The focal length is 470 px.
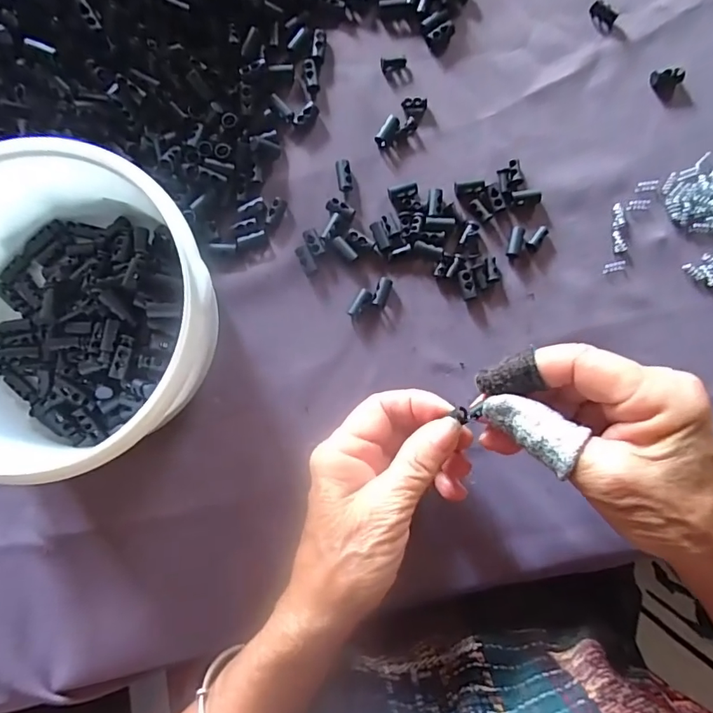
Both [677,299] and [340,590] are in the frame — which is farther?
[677,299]

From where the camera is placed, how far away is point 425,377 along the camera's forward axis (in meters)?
0.292

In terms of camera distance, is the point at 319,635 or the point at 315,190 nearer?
the point at 319,635

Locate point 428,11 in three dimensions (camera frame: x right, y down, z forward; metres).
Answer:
(0.047, -0.223, 0.304)

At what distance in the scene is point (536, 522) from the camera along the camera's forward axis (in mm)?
280

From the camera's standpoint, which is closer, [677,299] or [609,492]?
[609,492]

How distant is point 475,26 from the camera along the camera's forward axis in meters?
0.312

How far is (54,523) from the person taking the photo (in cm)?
28.3

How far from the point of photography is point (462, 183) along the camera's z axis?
0.298 meters

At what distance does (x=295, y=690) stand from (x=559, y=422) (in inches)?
7.01

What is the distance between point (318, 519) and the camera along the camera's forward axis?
0.223 m

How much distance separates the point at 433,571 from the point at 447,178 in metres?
0.243

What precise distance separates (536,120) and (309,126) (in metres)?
0.148

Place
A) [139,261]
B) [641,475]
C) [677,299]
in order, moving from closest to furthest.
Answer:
1. [641,475]
2. [139,261]
3. [677,299]

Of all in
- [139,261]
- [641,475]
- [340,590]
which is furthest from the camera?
[139,261]

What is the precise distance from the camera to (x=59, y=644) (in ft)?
0.913

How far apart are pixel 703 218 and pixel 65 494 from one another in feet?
1.409

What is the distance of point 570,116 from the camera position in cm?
30.5

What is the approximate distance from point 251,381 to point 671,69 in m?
0.333

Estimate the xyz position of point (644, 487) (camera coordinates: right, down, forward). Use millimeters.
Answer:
(115, 52, 188)

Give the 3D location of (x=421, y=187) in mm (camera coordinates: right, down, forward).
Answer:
(42, -108, 300)

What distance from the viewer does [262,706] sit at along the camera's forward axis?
0.731 feet

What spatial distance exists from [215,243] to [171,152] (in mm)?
59
